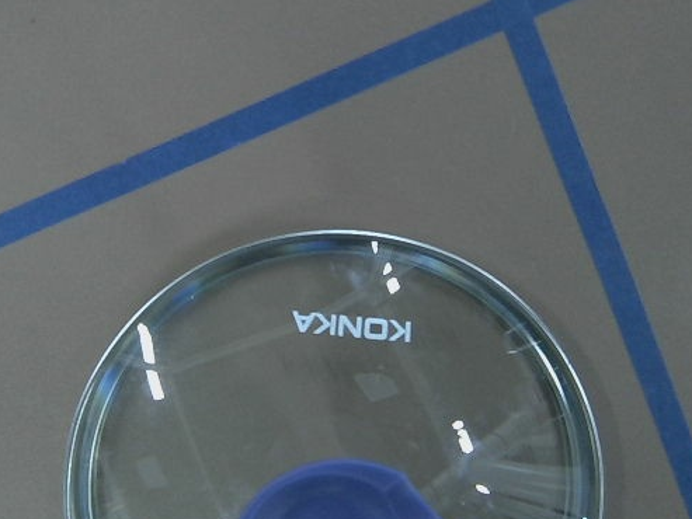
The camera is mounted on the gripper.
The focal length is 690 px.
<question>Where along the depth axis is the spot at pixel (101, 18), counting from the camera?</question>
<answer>8.7 inches</answer>
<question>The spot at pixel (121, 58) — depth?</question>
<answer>8.7 inches</answer>
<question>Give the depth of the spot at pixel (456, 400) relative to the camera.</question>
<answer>9.1 inches</answer>
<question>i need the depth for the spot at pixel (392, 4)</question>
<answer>8.6 inches</answer>
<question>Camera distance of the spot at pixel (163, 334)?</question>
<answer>9.1 inches</answer>
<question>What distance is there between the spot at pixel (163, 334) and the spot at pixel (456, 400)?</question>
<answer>4.0 inches</answer>
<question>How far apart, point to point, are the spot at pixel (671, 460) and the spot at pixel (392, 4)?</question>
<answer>7.0 inches</answer>
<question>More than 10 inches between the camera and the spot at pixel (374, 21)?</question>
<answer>No</answer>
